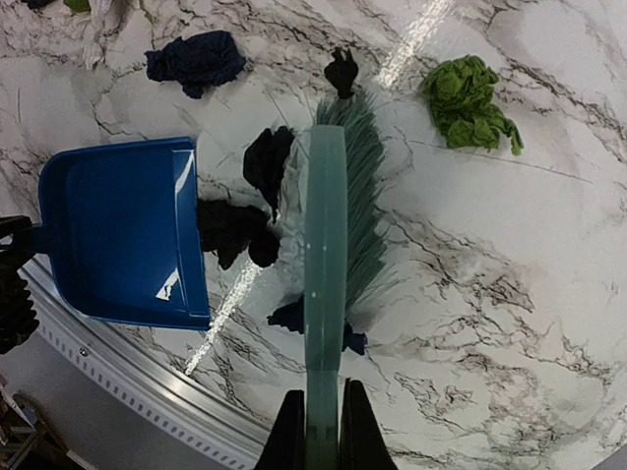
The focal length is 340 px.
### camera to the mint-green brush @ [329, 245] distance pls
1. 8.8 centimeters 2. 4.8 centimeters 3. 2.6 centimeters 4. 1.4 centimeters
1.

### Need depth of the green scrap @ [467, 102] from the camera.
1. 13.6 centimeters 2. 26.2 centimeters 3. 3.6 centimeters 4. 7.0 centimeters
1.

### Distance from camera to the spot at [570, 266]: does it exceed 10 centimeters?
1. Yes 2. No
1.

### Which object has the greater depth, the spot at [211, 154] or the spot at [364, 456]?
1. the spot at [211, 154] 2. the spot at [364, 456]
1.

